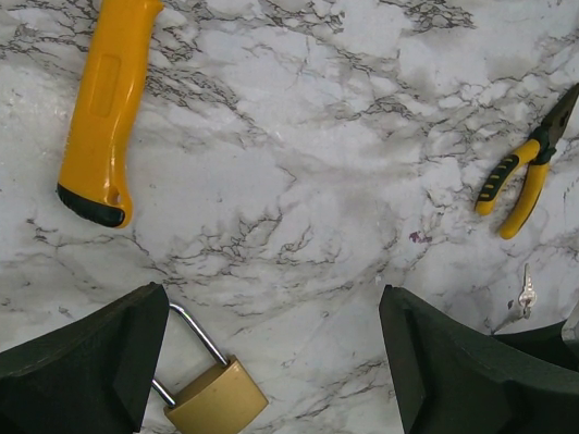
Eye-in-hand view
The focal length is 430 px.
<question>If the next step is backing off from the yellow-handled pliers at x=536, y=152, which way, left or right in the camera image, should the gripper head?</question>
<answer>left</answer>
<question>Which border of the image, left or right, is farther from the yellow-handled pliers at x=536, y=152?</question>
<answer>left</answer>
